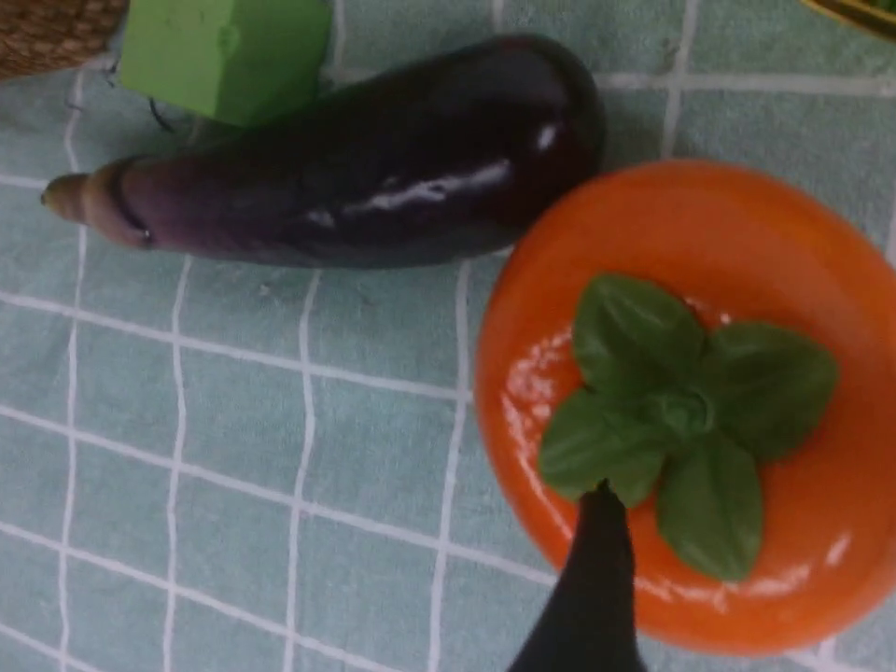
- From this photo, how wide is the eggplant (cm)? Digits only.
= 3.9
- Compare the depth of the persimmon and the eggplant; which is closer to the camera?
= persimmon
